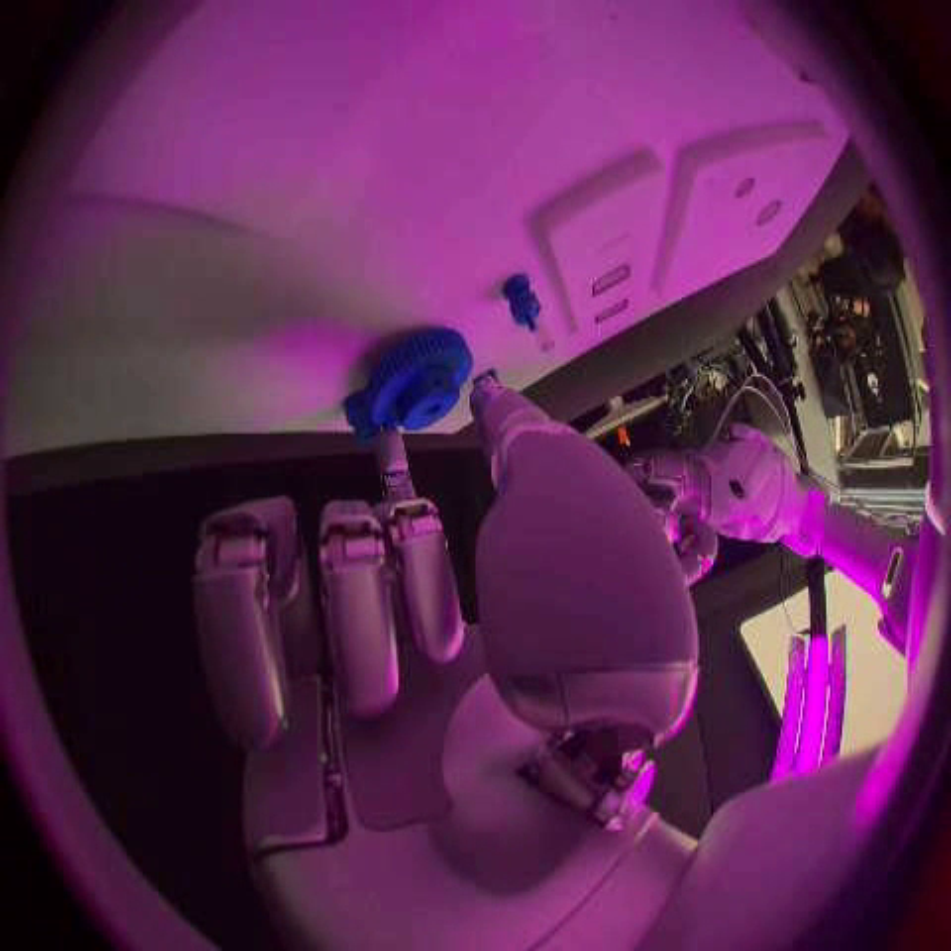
From this photo, how wide is the round blue toothed gear at pixel (411,375)? Use a full sentence. Edge to edge, the round blue toothed gear at pixel (411,375) spans 4.2 centimetres.
Length of the round blue toothed gear at pixel (411,375) (longest side)? Use a full sentence. Physically, the round blue toothed gear at pixel (411,375) is about 7.4 centimetres in length.
Depth reading at the round blue toothed gear at pixel (411,375)? Use a full sentence. The distance from the camera to the round blue toothed gear at pixel (411,375) is 12.6 centimetres.
